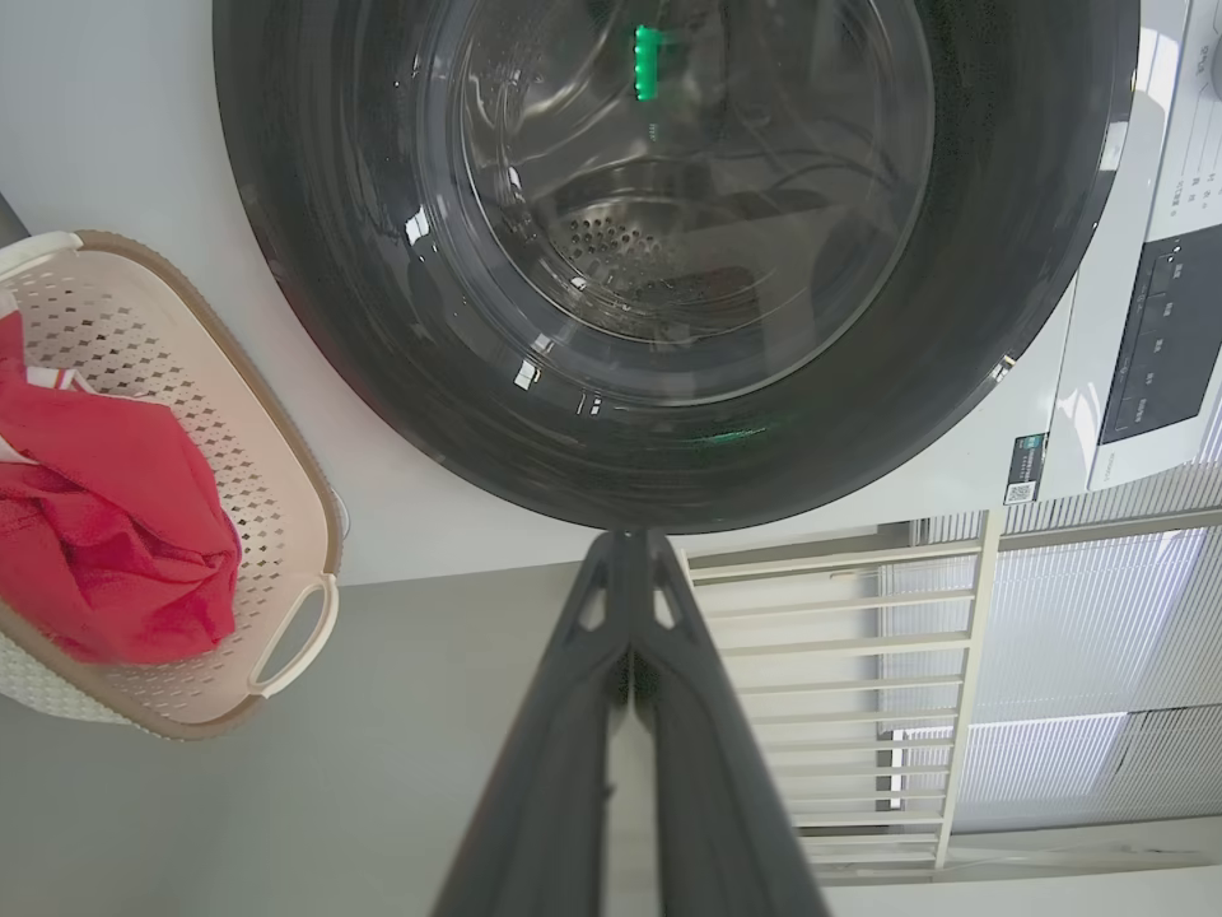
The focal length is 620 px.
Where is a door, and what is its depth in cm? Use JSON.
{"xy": [1024, 256], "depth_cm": 35.4}
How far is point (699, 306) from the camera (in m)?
0.46
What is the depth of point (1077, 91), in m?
0.30
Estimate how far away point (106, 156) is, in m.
0.40
